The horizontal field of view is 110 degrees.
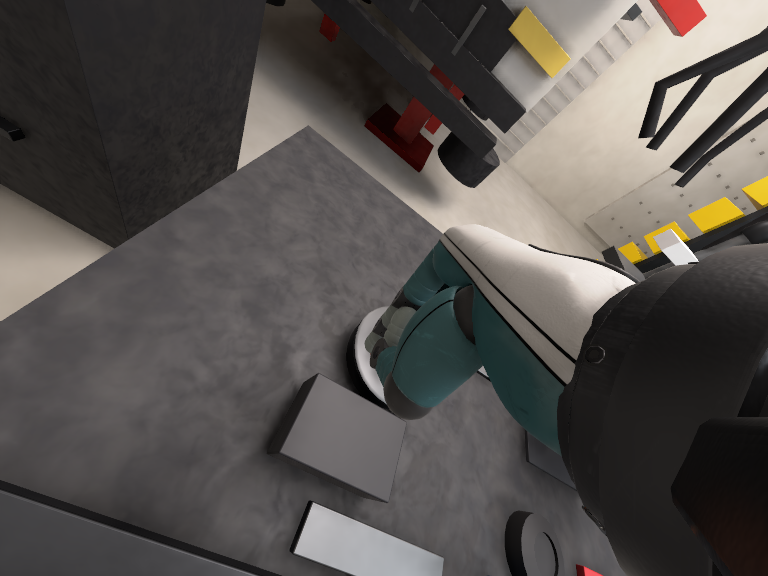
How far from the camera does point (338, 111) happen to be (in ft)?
7.930

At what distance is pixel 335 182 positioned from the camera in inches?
23.77

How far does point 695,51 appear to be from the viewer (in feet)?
10.394

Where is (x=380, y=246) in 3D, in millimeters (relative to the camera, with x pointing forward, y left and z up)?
(586, 8, 90)

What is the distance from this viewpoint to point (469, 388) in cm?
53.3

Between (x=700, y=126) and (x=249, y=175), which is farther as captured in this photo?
(x=700, y=126)

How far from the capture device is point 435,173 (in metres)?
2.903

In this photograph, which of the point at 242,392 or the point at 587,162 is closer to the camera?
the point at 242,392

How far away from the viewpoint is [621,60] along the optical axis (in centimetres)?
338.6

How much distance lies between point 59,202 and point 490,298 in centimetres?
145.5

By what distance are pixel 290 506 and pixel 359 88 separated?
3.495 m

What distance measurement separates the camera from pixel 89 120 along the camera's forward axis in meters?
0.629

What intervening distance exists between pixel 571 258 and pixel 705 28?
5486 mm

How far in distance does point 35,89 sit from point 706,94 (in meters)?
5.918

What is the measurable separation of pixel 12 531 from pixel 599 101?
18.078 feet

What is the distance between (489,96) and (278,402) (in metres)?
1.913

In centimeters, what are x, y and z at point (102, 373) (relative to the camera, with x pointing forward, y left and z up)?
(27.2, 28.4, -8.6)

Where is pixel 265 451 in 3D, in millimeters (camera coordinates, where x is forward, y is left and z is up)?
(313, 138, -190)

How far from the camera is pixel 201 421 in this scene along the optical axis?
0.295 meters

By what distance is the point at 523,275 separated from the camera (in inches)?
2.77

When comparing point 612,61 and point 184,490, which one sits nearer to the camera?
point 184,490

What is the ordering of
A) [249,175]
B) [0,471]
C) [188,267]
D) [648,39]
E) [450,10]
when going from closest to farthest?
[0,471], [188,267], [249,175], [450,10], [648,39]

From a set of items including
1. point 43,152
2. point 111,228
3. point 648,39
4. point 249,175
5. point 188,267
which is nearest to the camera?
point 188,267
